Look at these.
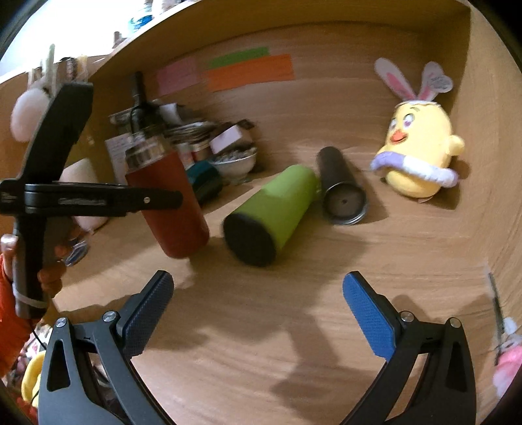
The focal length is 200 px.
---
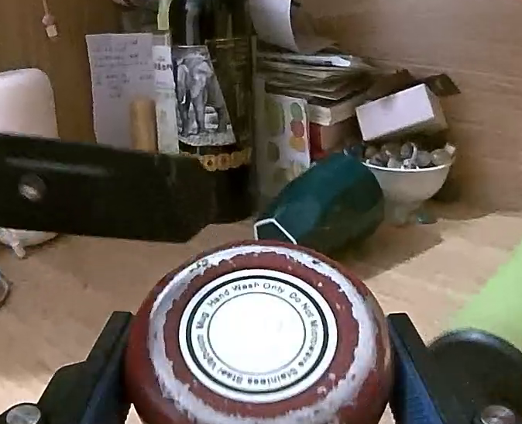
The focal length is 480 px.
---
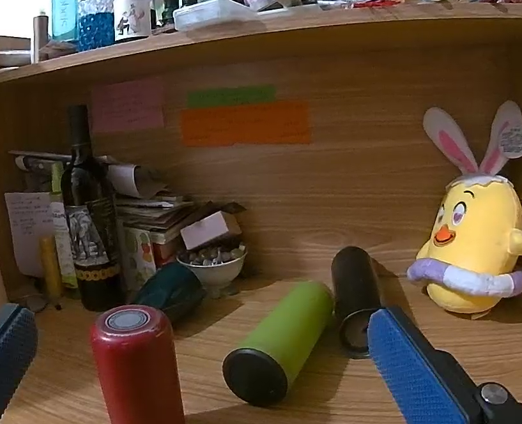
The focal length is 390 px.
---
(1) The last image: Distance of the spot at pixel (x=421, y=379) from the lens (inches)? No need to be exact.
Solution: 3 in
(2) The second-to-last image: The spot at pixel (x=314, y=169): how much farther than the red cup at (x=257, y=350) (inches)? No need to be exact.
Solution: 11 in
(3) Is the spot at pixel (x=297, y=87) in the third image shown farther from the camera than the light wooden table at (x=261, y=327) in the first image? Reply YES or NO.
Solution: YES
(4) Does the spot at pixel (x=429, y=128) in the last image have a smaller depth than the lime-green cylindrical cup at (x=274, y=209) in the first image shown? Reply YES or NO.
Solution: NO
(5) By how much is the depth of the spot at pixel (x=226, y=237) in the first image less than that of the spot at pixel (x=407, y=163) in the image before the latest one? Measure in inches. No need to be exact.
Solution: 8 in
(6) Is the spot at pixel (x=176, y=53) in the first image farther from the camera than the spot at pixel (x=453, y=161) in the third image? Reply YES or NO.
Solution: NO
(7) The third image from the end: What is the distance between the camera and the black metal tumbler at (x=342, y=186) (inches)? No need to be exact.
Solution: 9 in
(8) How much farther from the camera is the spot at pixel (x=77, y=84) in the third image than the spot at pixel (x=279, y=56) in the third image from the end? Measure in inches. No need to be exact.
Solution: 12 in
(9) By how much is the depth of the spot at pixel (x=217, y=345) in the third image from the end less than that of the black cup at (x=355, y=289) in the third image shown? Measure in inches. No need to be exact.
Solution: 12 in
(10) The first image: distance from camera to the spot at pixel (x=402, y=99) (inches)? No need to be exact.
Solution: 11 in
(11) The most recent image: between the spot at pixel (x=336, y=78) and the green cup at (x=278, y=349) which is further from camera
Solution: The spot at pixel (x=336, y=78)
